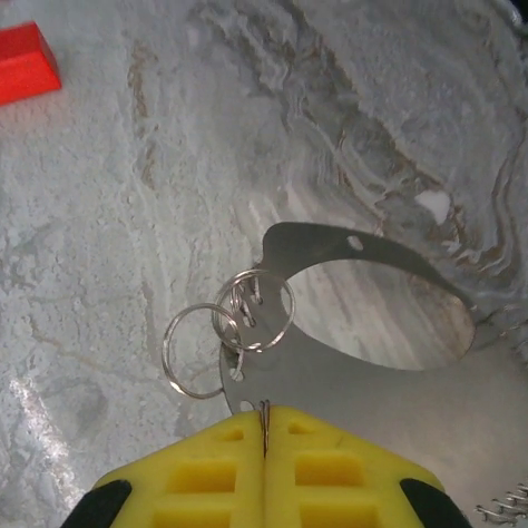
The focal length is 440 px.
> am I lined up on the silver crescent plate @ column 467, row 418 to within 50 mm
no
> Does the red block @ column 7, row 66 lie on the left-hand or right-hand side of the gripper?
left
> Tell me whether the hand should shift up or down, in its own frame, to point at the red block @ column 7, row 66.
up
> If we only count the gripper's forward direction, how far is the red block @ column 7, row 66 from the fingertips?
about 21.8 cm
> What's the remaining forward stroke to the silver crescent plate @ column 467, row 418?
about 8.3 cm
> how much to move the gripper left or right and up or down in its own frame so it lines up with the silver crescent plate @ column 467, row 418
right 9.6 cm, down 7.8 cm
